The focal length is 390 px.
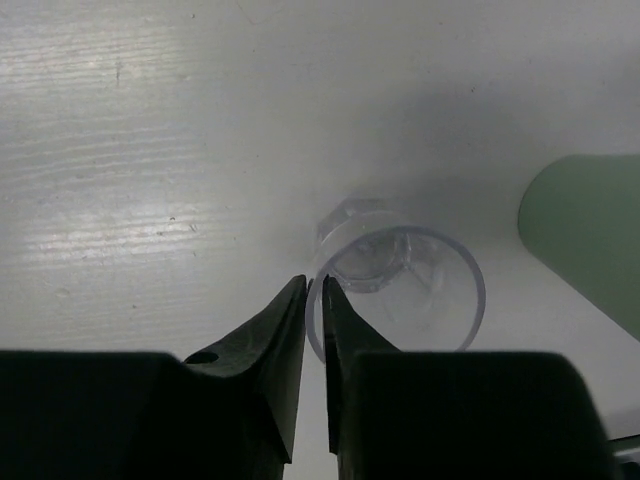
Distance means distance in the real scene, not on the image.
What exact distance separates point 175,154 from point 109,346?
0.353ft

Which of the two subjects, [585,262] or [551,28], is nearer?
[585,262]

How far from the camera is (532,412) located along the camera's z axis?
0.031 m

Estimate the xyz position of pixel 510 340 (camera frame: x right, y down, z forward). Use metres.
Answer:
(0.112, 0.063, 0.239)

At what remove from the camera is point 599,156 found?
19.5 cm

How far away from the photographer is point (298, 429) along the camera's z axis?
0.779 ft

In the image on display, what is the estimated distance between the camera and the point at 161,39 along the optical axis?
0.162 m

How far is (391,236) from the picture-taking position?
0.198 m

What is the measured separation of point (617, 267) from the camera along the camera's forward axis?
0.471 ft

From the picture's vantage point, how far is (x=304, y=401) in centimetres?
23.1

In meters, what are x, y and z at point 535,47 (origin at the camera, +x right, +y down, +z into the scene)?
(0.098, -0.090, 0.184)

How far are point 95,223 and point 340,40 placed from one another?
139 mm

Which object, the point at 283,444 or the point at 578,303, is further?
the point at 578,303

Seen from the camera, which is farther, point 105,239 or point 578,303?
point 578,303

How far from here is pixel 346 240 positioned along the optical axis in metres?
0.191

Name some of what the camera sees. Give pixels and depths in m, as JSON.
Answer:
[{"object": "loose tumbler", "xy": [420, 285], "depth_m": 0.213}, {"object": "mint cup", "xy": [590, 235], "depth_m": 0.159}]

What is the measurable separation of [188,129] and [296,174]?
5.2 cm

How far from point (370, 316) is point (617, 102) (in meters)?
0.169
